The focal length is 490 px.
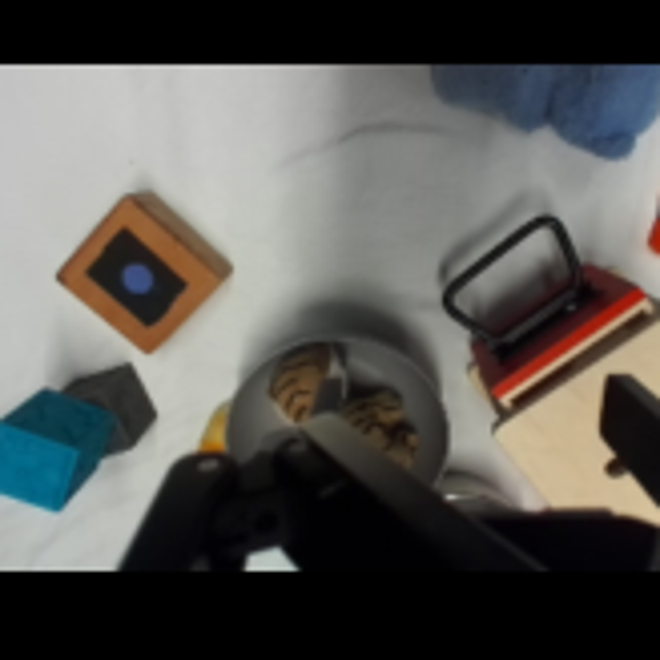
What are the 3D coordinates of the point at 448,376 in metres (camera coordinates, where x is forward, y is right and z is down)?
(0.432, 0.108, 0.042)

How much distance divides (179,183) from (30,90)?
0.121 metres

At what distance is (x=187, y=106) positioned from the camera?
14.81 inches

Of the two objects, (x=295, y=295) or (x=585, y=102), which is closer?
(x=585, y=102)

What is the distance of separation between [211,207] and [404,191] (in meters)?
0.155

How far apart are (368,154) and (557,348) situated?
20.3 centimetres

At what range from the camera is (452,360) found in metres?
0.427

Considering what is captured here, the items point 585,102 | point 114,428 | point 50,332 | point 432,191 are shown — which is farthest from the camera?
point 50,332

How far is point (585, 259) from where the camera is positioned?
0.391 meters

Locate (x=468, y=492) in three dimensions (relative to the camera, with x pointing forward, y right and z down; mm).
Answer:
(453, 132, 155)

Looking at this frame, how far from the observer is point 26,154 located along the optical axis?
0.397m

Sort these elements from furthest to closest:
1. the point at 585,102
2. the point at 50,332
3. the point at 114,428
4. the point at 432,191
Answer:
the point at 50,332 > the point at 114,428 > the point at 432,191 > the point at 585,102

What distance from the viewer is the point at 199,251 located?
0.387 m

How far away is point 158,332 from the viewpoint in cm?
39.6

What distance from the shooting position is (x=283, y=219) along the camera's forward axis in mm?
398

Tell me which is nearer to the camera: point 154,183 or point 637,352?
point 637,352

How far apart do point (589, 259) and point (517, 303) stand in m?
0.070

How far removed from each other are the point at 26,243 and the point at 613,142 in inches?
17.63

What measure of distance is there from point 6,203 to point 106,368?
153 millimetres

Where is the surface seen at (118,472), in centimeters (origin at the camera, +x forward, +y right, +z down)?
(48.6, -19.9, 13.6)

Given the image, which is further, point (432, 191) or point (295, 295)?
point (295, 295)

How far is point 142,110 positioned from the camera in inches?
14.94

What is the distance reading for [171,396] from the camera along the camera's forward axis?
1.497ft
